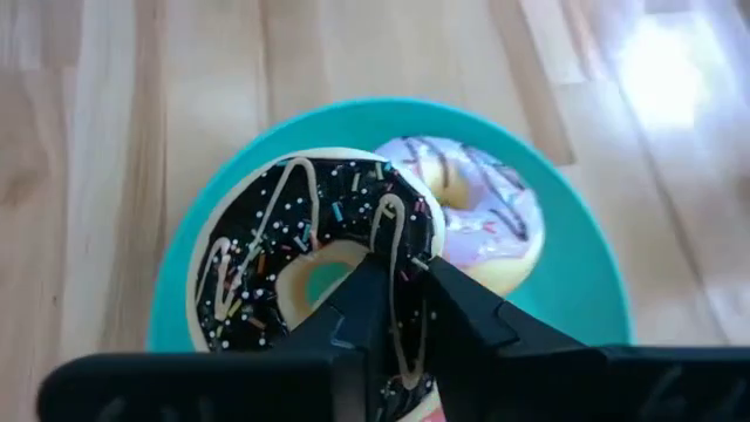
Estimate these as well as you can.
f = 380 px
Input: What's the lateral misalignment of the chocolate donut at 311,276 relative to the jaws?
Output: That's 2.9 centimeters to the left.
